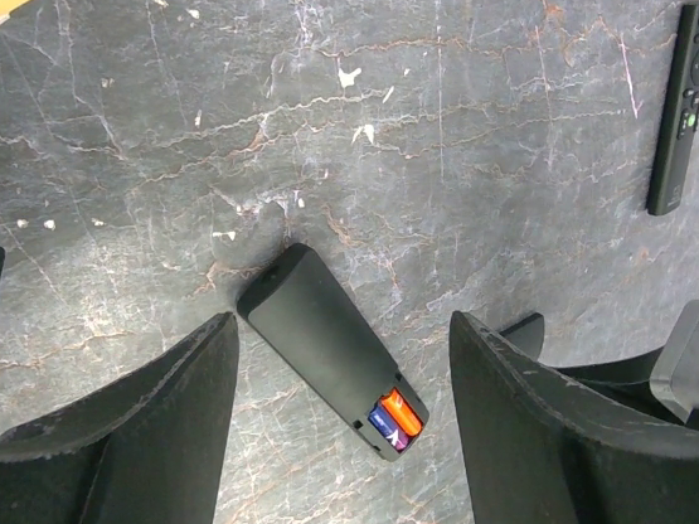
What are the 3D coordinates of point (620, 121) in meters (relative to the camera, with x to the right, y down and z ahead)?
(0.179, -0.093, 0.356)

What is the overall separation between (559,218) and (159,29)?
10.60 inches

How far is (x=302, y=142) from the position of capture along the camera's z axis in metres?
0.206

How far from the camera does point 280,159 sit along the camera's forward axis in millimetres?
202

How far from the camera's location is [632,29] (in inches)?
12.99

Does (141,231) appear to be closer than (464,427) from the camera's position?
No

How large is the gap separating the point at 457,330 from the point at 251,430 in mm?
136

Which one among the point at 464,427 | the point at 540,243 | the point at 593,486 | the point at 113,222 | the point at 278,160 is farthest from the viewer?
the point at 540,243

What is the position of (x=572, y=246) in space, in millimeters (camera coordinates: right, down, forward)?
(152, -11, 370)

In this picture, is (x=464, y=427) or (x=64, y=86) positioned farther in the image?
(x=64, y=86)

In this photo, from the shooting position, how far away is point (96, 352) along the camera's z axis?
18.2cm

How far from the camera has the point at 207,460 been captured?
114 millimetres

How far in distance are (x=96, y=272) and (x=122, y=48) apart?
69mm

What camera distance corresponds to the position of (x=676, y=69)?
37.4 centimetres

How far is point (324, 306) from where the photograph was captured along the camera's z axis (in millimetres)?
223

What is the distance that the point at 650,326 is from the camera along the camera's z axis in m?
0.523

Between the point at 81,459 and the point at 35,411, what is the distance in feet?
0.448

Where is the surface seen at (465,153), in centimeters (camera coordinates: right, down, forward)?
(5.7, -5.4, 26.8)

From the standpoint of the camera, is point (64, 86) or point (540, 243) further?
point (540, 243)

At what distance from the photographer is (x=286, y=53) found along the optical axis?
190 millimetres

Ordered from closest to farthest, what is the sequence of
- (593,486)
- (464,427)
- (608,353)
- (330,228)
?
(593,486) → (464,427) → (330,228) → (608,353)

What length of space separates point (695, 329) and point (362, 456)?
17.8 cm

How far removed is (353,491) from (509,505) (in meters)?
0.225
